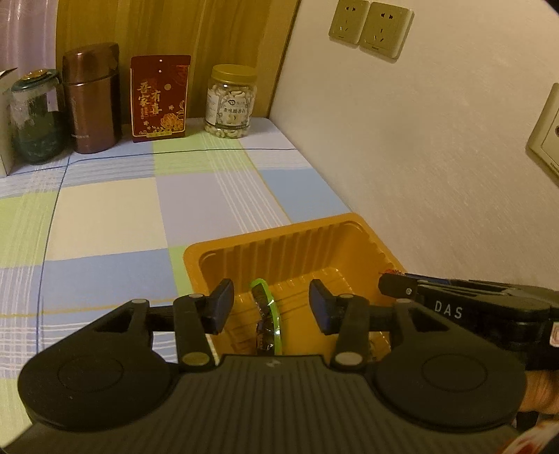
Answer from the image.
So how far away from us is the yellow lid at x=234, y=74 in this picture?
0.425 m
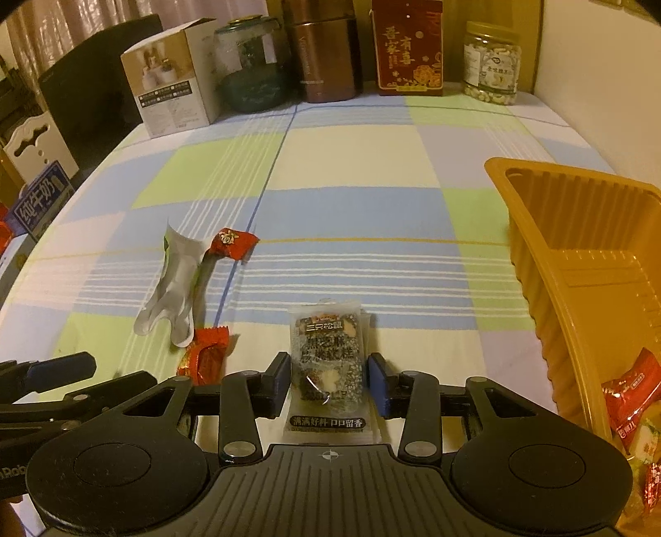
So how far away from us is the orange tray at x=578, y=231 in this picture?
0.186 m
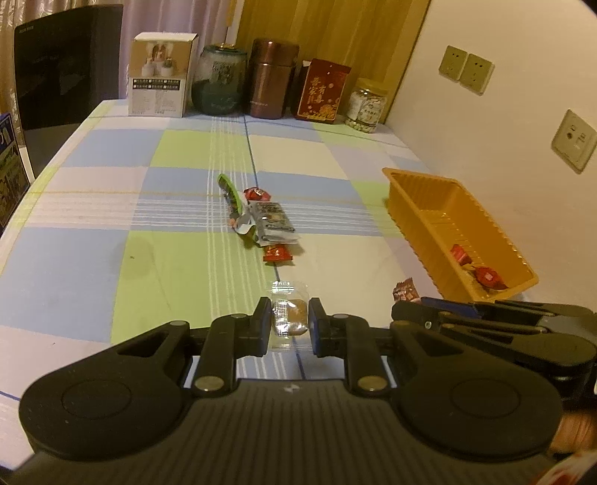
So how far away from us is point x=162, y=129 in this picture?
0.496 m
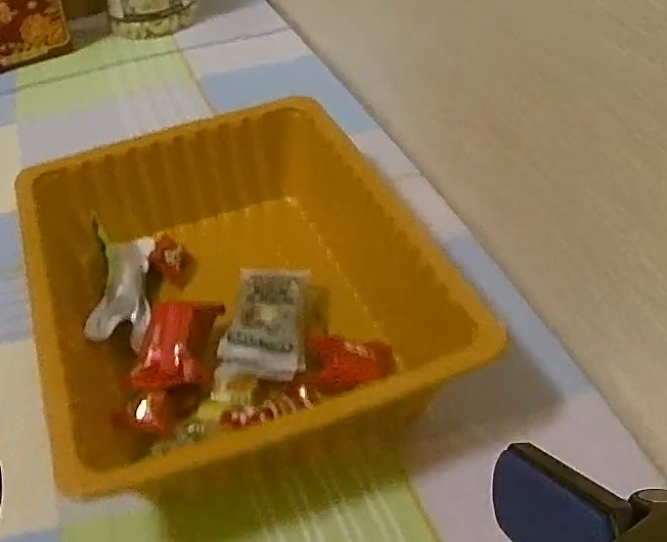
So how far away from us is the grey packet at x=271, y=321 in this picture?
0.416 m
